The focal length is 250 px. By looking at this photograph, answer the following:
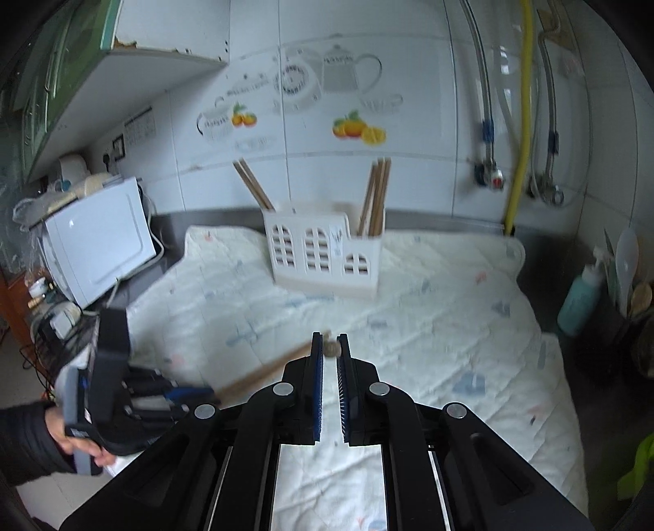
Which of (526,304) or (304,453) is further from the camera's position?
(526,304)

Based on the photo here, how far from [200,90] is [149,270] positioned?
0.496 metres

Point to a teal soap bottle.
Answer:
[578, 304]

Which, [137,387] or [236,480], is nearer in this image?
[236,480]

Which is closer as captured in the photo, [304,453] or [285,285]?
[304,453]

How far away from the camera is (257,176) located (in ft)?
1.648

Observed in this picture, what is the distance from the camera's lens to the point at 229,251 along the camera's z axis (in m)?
0.566

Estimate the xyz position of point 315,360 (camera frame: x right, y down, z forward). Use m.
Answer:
(-0.004, 0.033, 0.098)

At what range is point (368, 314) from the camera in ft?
1.235

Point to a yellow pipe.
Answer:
(524, 143)

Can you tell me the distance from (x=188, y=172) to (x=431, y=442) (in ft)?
2.284

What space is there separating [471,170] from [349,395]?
18.26 inches

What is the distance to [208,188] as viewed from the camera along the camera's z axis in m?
0.549

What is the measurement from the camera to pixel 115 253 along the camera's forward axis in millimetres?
476

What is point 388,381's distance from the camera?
0.267m

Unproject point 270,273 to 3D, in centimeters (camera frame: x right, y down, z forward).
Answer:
(-11.1, -0.8, 49.4)

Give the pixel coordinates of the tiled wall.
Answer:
[417, 163]

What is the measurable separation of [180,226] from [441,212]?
2.178 feet

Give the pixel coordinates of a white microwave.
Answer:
[98,241]

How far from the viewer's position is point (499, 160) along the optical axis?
13.65 inches

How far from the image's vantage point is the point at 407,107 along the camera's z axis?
0.355 m
